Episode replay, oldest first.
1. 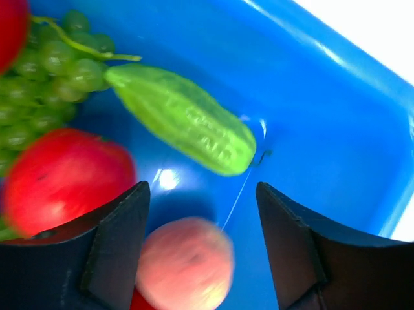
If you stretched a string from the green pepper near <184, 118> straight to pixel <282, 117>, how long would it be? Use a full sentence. The green pepper near <184, 118> and pixel <282, 117> are 8.7 cm apart.
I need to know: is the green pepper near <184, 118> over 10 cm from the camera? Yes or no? yes
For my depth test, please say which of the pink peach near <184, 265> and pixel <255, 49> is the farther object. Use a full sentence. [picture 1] Between the pink peach near <184, 265> and pixel <255, 49>, the greater distance from the camera belongs to the pink peach near <184, 265>.
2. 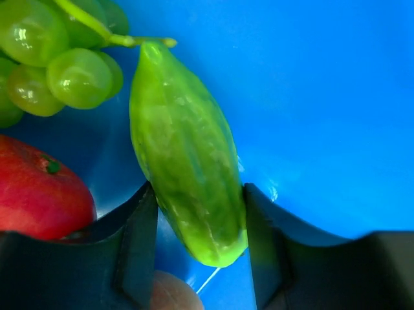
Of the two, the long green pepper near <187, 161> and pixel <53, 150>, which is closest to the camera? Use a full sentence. Weighing the long green pepper near <187, 161> against pixel <53, 150> for camera distance, the nearer is the long green pepper near <187, 161>.
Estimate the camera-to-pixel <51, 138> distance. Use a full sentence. The range from the camera to pixel <51, 138> is 12.9 cm.
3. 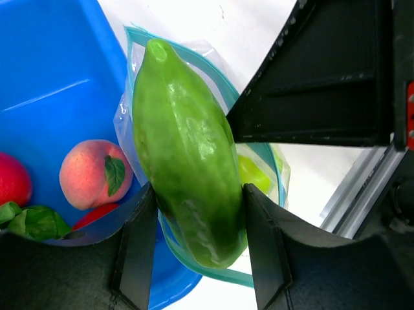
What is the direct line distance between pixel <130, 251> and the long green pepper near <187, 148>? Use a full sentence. Measured in 3D, the distance from pixel <130, 251> to the long green pepper near <187, 148> is 4.4 cm.
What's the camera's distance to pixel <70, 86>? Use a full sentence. The z-distance from the camera to pixel <70, 86> is 34.1 cm.
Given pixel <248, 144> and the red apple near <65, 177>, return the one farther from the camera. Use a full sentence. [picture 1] Of pixel <248, 144> and the red apple near <65, 177>, the one farther from the camera is pixel <248, 144>.
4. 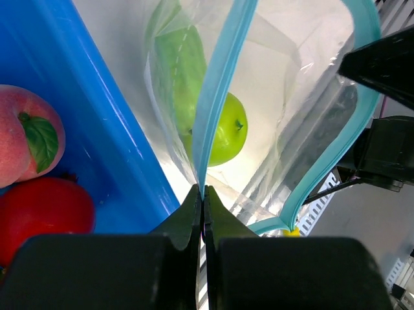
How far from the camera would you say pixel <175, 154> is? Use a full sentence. In this image, the depth of pixel <175, 154> is roughly 28.9 cm.
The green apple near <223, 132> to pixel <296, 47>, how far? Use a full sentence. The 3D distance between the green apple near <223, 132> and pixel <296, 47> comes to 19.8 cm.
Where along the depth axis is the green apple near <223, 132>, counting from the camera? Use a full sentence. From where the picture was taken, the green apple near <223, 132> is about 25.0 cm away.
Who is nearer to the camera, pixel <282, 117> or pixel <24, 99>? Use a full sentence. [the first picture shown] Comparing pixel <282, 117> with pixel <24, 99>, the nearer to the camera is pixel <24, 99>.
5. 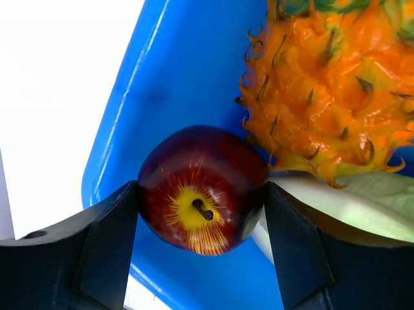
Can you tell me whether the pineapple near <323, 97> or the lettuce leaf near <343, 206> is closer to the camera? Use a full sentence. The nearer to the camera, of the pineapple near <323, 97> and the lettuce leaf near <343, 206>, is the pineapple.
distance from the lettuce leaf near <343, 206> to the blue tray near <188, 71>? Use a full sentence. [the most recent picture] Taking depth into account, the lettuce leaf near <343, 206> and the blue tray near <188, 71> are 10.9 cm apart.
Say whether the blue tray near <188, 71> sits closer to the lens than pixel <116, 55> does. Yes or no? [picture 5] yes
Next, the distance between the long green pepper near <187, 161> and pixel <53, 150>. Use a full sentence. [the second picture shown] Pixel <53, 150> lies at a distance from the long green pepper near <187, 161> of about 7.6 cm.
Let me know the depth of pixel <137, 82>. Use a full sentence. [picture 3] Pixel <137, 82> appears at a camera distance of 10.3 cm.
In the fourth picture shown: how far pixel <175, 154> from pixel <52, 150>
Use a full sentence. The Euclidean distance from pixel <175, 154> to pixel <52, 150> measures 12.9 cm.
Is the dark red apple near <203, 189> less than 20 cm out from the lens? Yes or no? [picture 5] yes
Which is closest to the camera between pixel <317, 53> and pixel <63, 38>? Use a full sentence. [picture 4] Comparing pixel <317, 53> with pixel <63, 38>, the nearer to the camera is pixel <63, 38>.
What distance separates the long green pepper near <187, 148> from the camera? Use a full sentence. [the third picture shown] The long green pepper near <187, 148> lies at roughly 10.5 cm from the camera.
